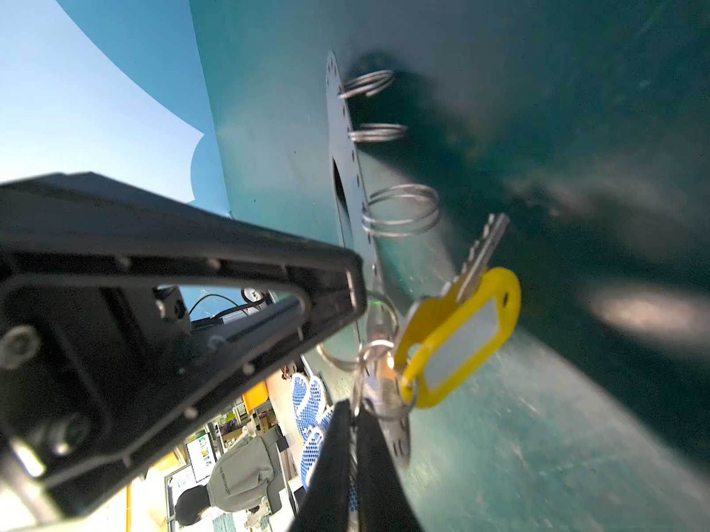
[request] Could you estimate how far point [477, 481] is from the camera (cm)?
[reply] about 14 cm
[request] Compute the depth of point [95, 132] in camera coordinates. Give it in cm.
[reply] about 47 cm
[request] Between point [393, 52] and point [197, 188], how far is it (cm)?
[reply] about 60 cm
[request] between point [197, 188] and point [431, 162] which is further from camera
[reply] point [197, 188]
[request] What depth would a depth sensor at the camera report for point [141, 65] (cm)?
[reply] about 45 cm
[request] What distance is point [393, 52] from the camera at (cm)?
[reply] about 11 cm
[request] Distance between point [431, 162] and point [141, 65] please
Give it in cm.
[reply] about 57 cm
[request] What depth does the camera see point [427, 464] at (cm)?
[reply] about 18 cm
